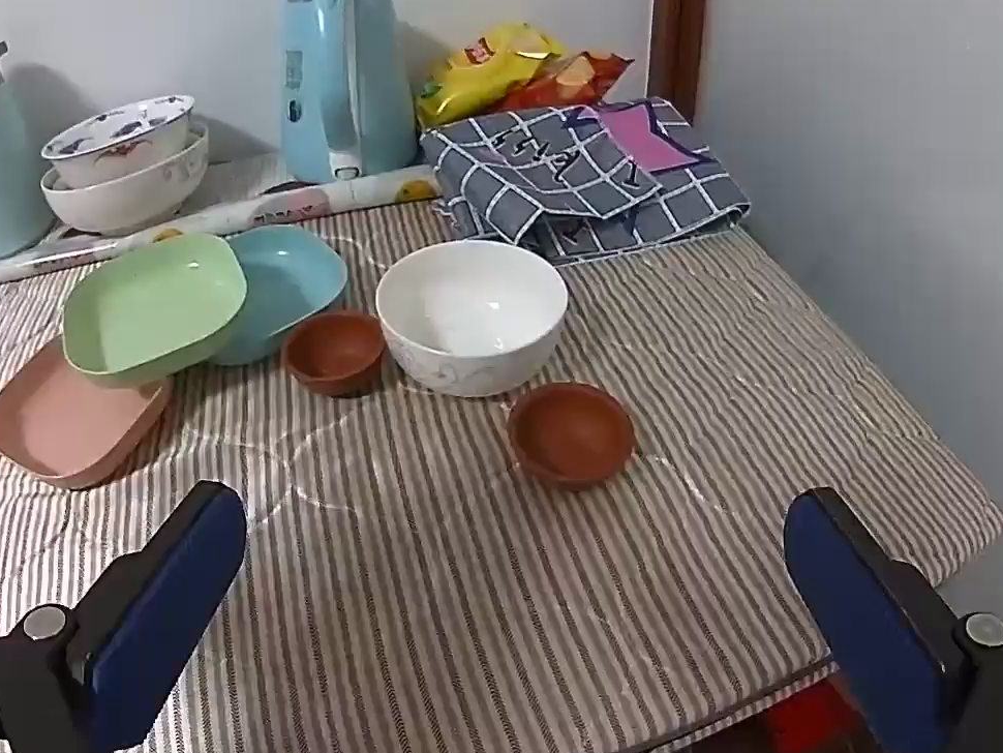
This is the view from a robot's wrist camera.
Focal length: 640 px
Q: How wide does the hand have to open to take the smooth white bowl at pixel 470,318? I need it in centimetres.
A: 11.9 centimetres
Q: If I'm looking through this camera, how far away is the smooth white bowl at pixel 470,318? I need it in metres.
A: 0.449 metres
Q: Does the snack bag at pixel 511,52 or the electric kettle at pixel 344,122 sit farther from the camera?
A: the snack bag
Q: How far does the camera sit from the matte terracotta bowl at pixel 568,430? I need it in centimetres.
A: 38.0 centimetres
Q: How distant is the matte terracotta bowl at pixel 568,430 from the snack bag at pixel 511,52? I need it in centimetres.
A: 46.0 centimetres
